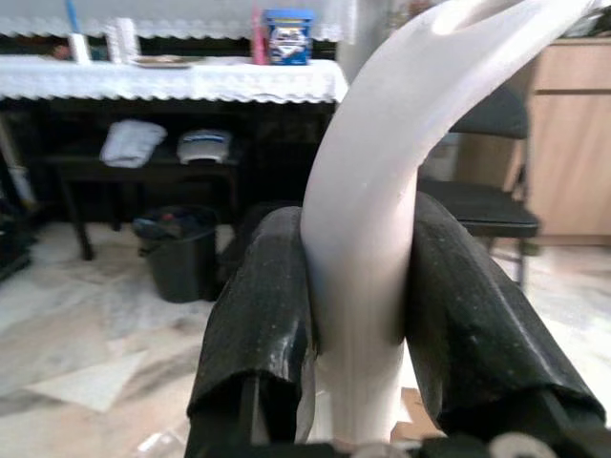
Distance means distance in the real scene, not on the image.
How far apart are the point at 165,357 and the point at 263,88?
34.56 inches

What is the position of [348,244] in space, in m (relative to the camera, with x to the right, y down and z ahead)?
(0.007, 0.003, 0.065)

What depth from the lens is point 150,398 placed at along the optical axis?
0.972 metres

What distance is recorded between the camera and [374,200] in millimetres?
61

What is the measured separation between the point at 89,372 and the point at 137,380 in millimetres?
140

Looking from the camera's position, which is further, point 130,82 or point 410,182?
point 130,82

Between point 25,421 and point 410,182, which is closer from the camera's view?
point 410,182

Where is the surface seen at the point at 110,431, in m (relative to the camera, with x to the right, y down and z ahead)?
(-0.457, 0.487, 0.902)

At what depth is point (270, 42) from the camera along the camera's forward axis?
1.241 metres

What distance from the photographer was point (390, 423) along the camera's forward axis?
10.8 centimetres

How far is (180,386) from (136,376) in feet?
0.427

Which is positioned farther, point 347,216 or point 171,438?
point 171,438

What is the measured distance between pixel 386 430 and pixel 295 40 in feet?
4.292

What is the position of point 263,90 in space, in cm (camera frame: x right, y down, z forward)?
(-14.0, -44.0, 126.8)

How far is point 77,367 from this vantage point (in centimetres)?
104.4

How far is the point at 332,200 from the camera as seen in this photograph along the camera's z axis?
65 millimetres

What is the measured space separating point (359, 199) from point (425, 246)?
16 millimetres

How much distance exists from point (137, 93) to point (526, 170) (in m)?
1.261

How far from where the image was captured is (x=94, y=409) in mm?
945

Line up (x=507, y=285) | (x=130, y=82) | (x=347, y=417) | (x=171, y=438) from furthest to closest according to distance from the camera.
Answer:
(x=130, y=82) → (x=171, y=438) → (x=347, y=417) → (x=507, y=285)

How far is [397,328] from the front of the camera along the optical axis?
77mm

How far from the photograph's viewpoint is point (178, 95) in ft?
4.197

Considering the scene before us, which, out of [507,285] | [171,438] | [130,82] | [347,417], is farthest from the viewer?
[130,82]
